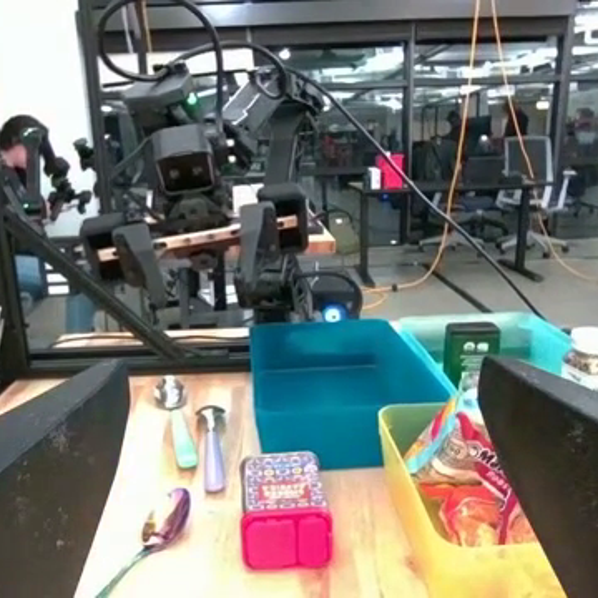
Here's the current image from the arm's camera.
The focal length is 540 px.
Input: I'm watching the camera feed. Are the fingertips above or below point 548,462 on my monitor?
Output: above
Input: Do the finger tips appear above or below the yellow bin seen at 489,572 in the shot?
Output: above
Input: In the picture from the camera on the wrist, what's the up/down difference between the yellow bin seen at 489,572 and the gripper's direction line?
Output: down: 8.3 inches
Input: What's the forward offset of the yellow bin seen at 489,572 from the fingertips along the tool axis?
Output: 5.7 inches
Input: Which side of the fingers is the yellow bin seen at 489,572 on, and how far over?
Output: right: 4.8 inches
